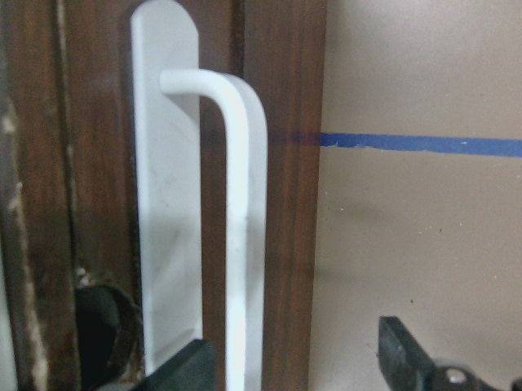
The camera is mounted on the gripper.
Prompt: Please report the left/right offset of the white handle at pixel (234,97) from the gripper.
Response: 2.0 centimeters left.

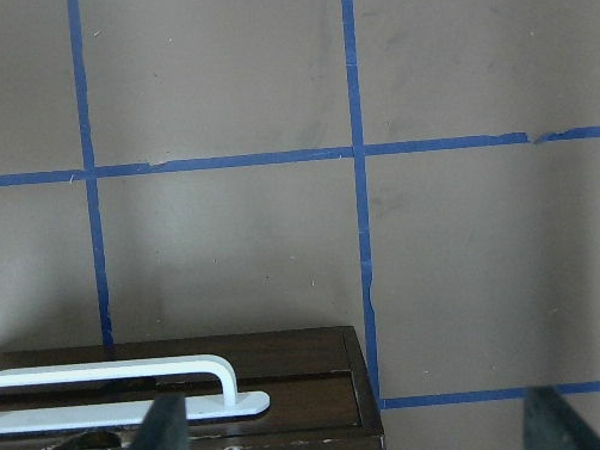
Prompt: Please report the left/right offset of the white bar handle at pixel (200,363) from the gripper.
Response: 8.2 centimeters left.

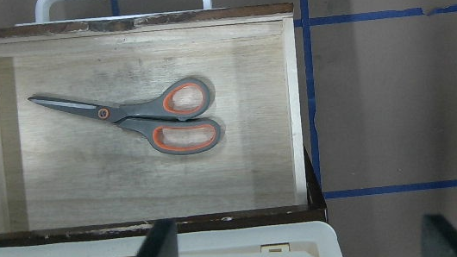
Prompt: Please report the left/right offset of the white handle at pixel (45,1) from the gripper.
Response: 22.7 centimeters left.

